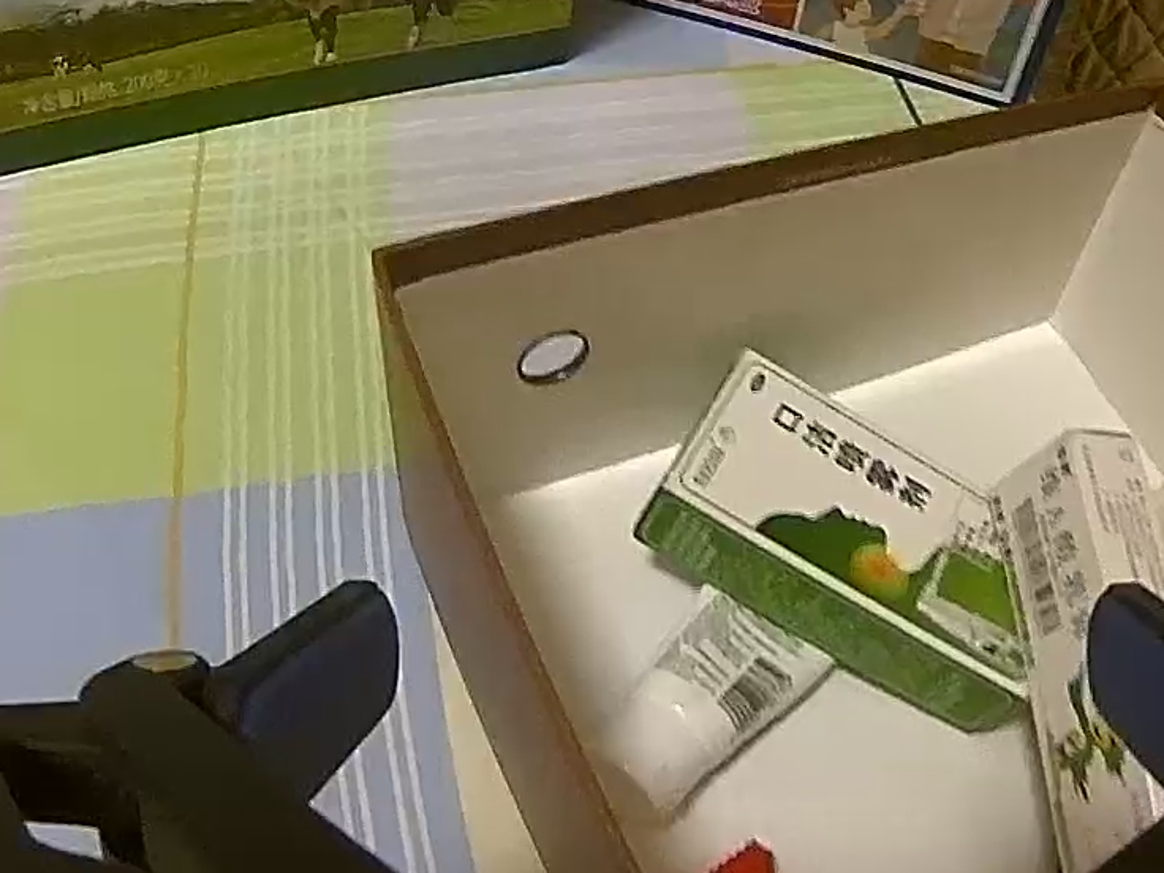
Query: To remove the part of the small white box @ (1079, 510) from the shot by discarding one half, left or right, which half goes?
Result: Right.
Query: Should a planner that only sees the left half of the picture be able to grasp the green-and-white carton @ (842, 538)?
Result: No.
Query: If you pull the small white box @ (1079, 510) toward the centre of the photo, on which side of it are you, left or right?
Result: Left.
